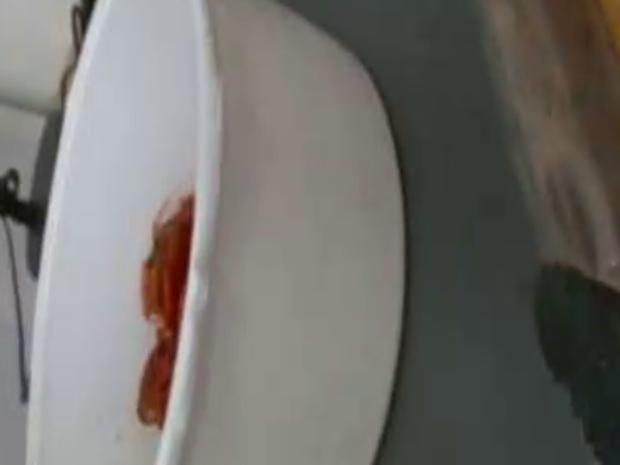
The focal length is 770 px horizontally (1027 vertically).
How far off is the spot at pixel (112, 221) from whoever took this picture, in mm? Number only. 419
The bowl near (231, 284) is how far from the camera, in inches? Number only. 9.1
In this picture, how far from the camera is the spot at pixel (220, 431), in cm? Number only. 23.4
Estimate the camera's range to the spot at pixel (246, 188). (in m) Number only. 0.240
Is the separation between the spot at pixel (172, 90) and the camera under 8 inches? no
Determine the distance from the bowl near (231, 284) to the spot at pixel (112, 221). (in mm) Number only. 208
